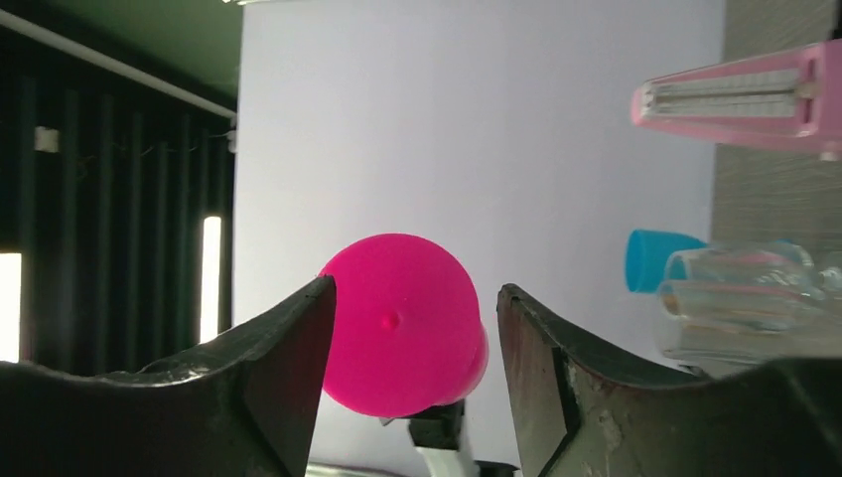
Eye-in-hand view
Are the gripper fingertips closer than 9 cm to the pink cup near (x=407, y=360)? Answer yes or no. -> Yes
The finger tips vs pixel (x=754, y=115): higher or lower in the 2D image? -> The finger tips are lower in the 2D image.
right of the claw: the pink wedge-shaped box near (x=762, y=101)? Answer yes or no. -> Yes
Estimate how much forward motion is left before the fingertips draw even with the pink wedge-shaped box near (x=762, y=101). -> It's 260 mm.
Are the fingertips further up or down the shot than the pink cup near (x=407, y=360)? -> In the shot, the fingertips appear further up.
